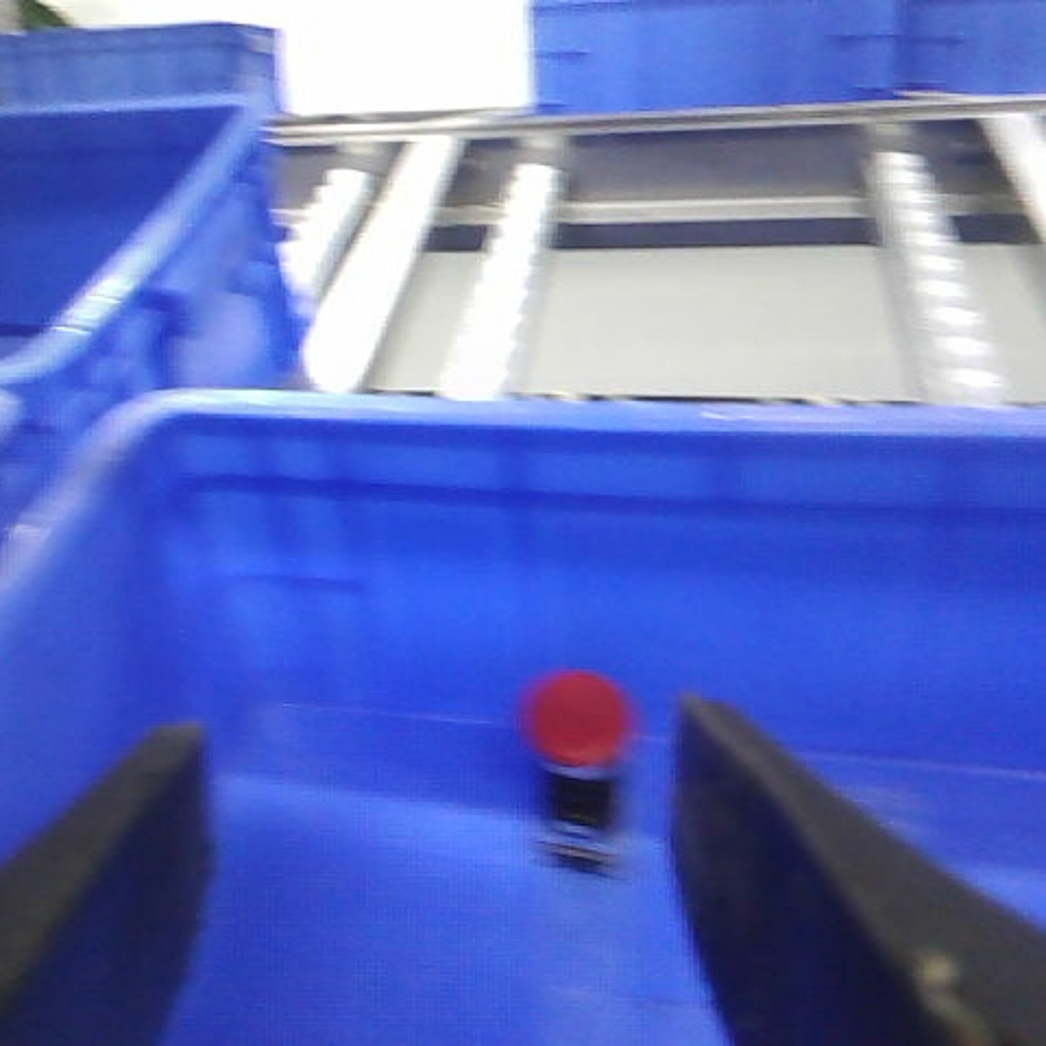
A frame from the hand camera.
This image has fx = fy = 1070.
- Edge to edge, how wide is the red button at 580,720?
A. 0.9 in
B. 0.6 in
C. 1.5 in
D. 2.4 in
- C
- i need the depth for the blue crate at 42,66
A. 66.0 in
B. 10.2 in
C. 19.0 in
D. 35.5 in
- A
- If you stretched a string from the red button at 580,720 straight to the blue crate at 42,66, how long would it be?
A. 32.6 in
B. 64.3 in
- B
